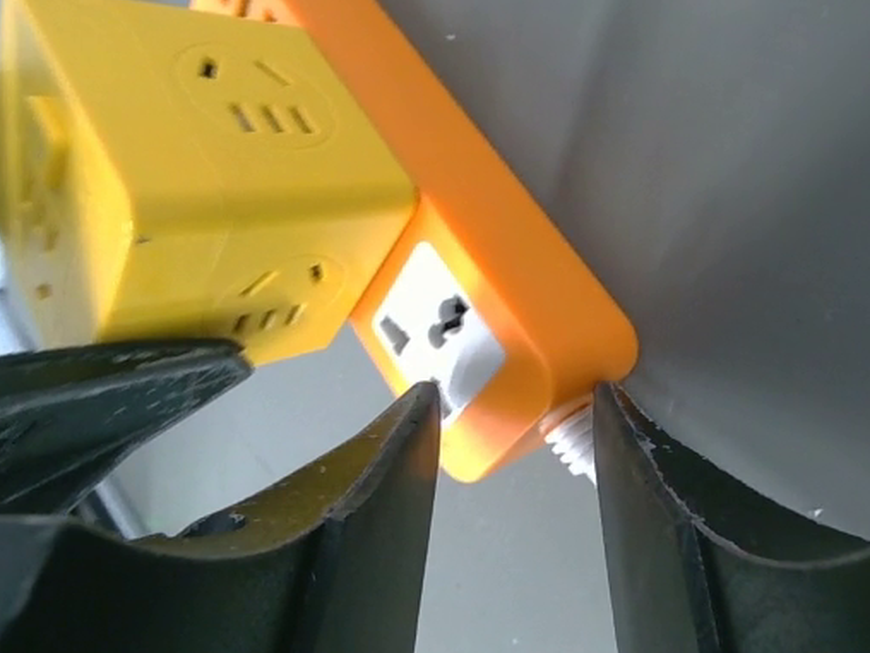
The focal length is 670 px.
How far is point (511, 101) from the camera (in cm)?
16.1
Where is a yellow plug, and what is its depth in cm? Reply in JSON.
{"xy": [192, 179], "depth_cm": 11.2}
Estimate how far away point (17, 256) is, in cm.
14.0
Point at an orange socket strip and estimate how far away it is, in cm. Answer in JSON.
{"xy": [545, 331], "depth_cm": 13.9}
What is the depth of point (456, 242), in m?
0.143
